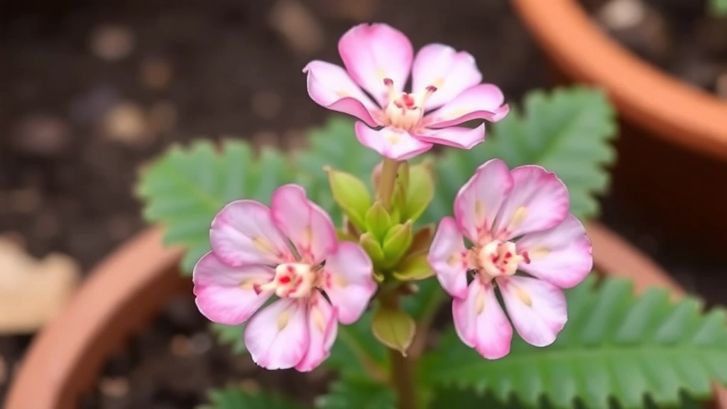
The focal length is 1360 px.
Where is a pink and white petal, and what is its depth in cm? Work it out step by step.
Pixel: (471, 107)
Edges: (423, 121), (504, 97)
Span in pixels = sqrt((504 - 423)^2 + (121 - 97)^2) = 84 px
Physical span: about 1.1 cm
Depth = focal length * physical span / span in pixels = 1360 * 1.1 / 84 = 17.8 cm
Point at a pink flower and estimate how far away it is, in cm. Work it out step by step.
Pixel: (397, 107)
Edges: (306, 66), (503, 117)
Span in pixels = sqrt((503 - 306)^2 + (117 - 66)^2) = 203 px
Physical span: about 2.7 cm
Depth = focal length * physical span / span in pixels = 1360 * 2.7 / 203 = 18.1 cm
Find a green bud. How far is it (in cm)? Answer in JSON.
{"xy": [350, 195], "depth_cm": 18.9}
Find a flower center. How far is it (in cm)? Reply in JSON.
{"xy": [292, 281], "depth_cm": 17.1}
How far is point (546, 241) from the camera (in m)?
0.175
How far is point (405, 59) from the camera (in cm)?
18.3
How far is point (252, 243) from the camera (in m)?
0.172
